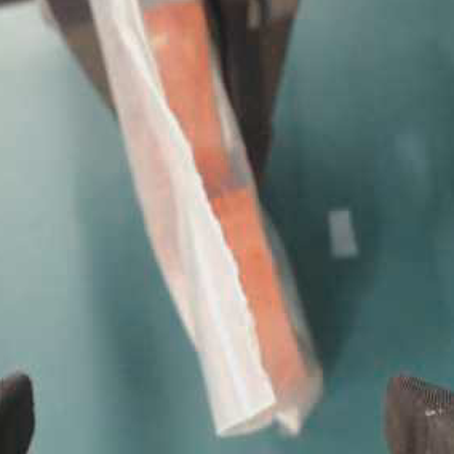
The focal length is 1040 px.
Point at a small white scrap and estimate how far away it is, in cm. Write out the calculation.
Location: (342, 230)
Edge pixels: (339, 208), (345, 259)
Size in pixels = √((345 - 339)² + (259 - 208)²) = 51 px
Actual size ≈ 2.0 cm
Distance from the camera = focal length · actual size / size in pixels = 1040 · 2.0 / 51 = 40.8 cm
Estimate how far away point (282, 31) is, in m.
0.314
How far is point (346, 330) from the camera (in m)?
0.391
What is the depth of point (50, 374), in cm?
39.3
